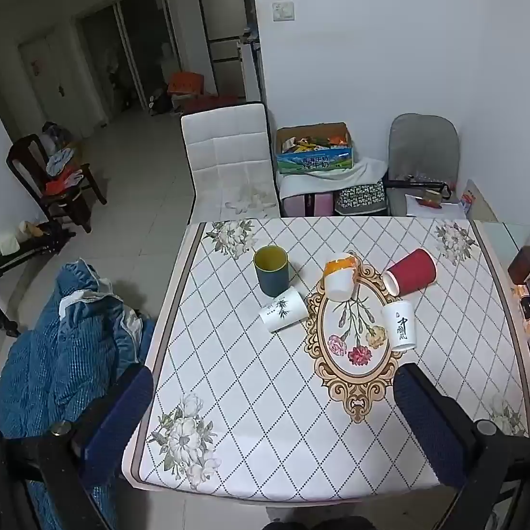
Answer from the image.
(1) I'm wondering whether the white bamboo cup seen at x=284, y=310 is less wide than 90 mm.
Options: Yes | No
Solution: Yes
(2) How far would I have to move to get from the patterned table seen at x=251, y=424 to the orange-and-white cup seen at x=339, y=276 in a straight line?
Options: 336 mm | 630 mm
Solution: 336 mm
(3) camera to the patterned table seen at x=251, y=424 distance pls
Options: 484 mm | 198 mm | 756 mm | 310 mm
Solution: 484 mm
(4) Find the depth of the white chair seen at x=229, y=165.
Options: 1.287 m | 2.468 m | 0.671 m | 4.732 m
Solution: 1.287 m
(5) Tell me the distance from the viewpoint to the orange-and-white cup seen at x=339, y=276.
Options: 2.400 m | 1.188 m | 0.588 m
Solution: 0.588 m
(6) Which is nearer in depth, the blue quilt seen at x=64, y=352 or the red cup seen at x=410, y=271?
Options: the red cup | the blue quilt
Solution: the red cup
